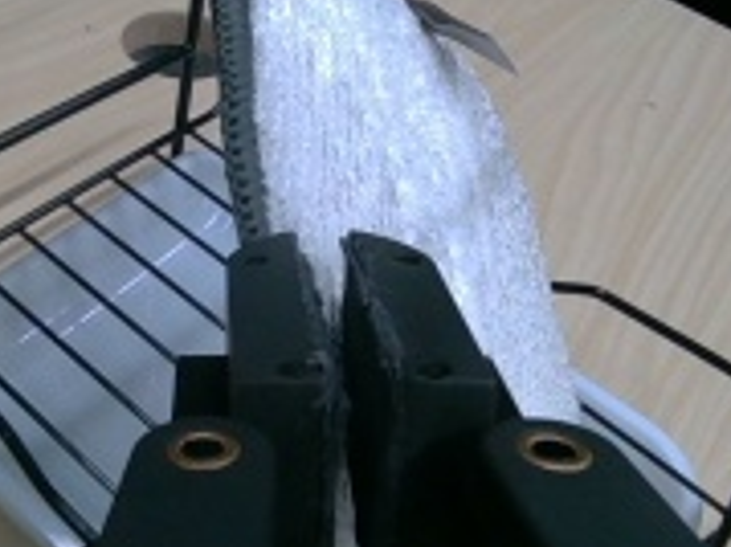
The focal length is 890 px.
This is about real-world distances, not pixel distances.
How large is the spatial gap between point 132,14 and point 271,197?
282 millimetres

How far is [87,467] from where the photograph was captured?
21.2 centimetres

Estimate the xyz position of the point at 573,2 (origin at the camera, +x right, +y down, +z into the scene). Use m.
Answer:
(0.106, -0.141, 0.473)

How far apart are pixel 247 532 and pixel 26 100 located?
0.30 m

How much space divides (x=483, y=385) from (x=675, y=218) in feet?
1.04

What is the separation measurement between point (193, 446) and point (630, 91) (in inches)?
15.54

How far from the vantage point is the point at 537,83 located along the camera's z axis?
1.354 ft

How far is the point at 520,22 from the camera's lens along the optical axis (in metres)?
0.45

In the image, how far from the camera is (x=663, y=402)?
12.04 inches

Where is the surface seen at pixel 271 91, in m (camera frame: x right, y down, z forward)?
(-0.015, -0.028, 0.136)

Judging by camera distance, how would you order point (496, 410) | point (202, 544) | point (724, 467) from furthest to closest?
point (724, 467)
point (496, 410)
point (202, 544)

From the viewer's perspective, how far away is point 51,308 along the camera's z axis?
9.61 inches

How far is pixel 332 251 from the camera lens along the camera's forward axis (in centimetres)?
12.6

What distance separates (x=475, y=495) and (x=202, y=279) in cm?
20.4

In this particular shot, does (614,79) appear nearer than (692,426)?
No

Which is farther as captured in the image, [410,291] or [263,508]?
[410,291]

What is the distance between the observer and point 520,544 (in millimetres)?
67

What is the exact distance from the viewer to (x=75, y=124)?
317 mm

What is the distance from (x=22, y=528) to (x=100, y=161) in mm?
150

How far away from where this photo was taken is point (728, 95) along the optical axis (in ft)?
1.47

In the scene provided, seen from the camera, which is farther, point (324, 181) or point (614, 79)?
point (614, 79)

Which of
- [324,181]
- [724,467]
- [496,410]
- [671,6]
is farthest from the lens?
[671,6]

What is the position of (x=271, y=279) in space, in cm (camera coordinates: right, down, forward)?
(-1.0, 0.1, 9.5)
